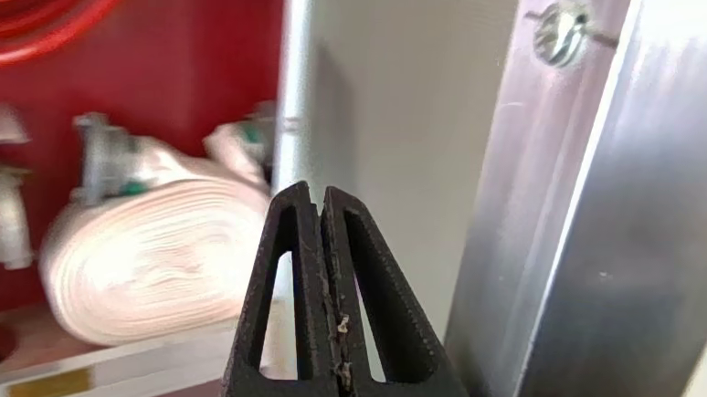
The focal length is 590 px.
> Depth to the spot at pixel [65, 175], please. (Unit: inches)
Around 27.8 inches
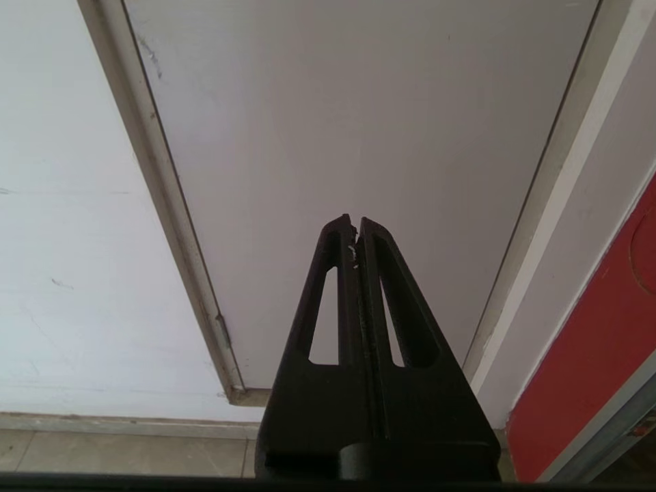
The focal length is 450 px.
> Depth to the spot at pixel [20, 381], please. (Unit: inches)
Around 41.1 inches
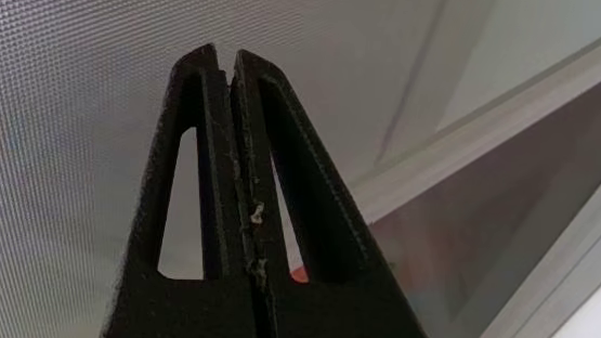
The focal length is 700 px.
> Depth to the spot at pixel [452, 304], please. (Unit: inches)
Around 31.9 inches
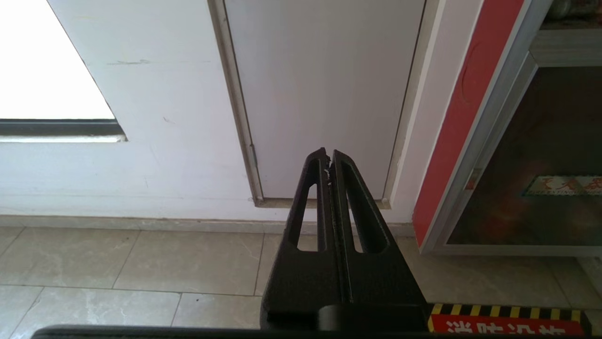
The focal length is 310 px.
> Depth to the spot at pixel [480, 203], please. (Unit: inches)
Around 37.0 inches
